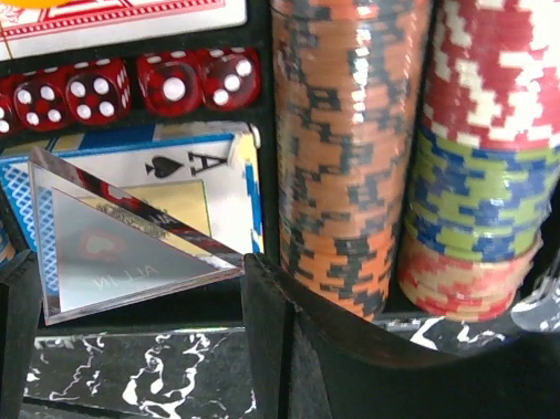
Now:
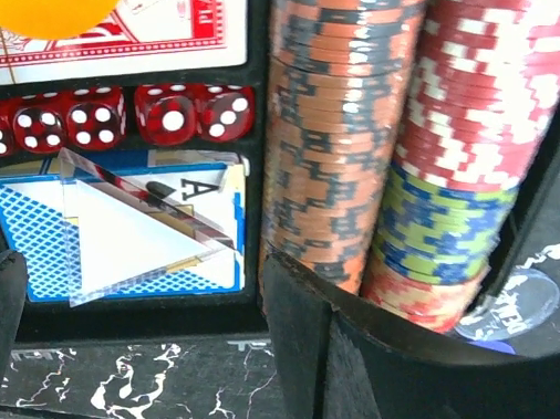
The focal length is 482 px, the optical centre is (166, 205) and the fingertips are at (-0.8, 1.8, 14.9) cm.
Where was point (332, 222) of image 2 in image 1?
[350, 191]
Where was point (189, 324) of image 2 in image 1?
[217, 314]
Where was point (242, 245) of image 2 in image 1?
[260, 224]
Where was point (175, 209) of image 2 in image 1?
[184, 186]
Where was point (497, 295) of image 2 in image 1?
[558, 277]
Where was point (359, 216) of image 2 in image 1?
[380, 183]
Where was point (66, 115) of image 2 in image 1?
[65, 88]
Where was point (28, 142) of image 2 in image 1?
[30, 118]
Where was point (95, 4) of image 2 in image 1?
out of view
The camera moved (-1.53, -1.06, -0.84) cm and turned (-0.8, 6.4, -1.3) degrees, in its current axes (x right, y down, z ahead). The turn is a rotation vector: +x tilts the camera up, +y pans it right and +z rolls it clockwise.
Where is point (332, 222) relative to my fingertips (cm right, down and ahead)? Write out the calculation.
Same point in image 1: (350, 191)
Lens distortion: small
Corrected for the turn = (350, 191) rotated by (0.8, -6.4, 1.3) degrees = (291, 188)
Parallax in x = 291 − 332 = -41 px
Pixels from centre = 291 − 166 = 125 px
Depth = (focal length × move right − pixels from centre × move ahead) ÷ parallax = (482 × (-1.53) − 125 × (-0.84)) ÷ (-41) = (-737.46 − (-105)) ÷ (-41) = -632.46 ÷ (-41) = 15.4 cm
Right of the camera = (x − centre x) × depth ÷ focal length = (332 − 166) × 15.4 ÷ 482 = 5.3 cm
Down from the camera = (y − centre y) × depth ÷ focal length = (222 − 205) × 15.4 ÷ 482 = 0.5 cm
Offset = (right, down, depth) − fingertips = (5.3, 0.5, 15.4) − (-0.8, 1.8, 14.9) = (6.1, -1.3, 0.5) cm
Between the fingers? no
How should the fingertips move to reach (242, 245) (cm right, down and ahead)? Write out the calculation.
Same point in image 1: (260, 224)
Lens distortion: small
Corrected for the turn = (260, 224) rotated by (0.8, -6.4, 1.3) degrees = (205, 219)
Parallax in x = 205 − 242 = -37 px
Pixels from centre = 205 − 166 = 39 px
Depth = (focal length × move right − pixels from centre × move ahead) ÷ parallax = (482 × (-1.53) − 39 × (-0.84)) ÷ (-37) = (-737.46 − (-32.76)) ÷ (-37) = -704.7 ÷ (-37) = 19.0 cm
Right of the camera = (x − centre x) × depth ÷ focal length = (242 − 166) × 19.0 ÷ 482 = 3.0 cm
Down from the camera = (y − centre y) × depth ÷ focal length = (245 − 205) × 19.0 ÷ 482 = 1.6 cm
Offset = (right, down, depth) − fingertips = (3.0, 1.6, 19.0) − (-0.8, 1.8, 14.9) = (3.8, -0.2, 4.1) cm
Between the fingers? no
